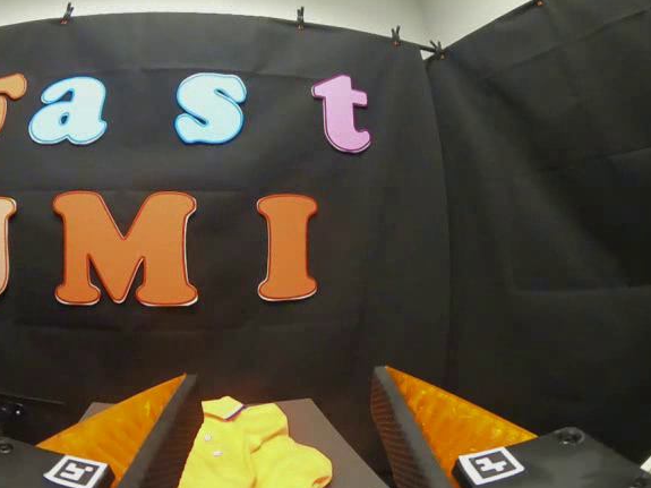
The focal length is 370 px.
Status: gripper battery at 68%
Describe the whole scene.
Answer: A gripper with two orange and black fingers reaches toward a piece of yellow clothing lying on a dark surface. Behind it hangs a black cloth backdrop held up by clips. Large colourful letters are fixed to the backdrop, with "ast" visible on the top row and "MI" below, and more letters cut off at the left edge.
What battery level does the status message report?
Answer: The gripper battery is at 68%.
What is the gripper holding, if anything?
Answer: Nothing.
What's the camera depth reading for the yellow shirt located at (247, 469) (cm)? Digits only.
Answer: 35.7
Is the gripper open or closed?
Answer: The gripper is open.
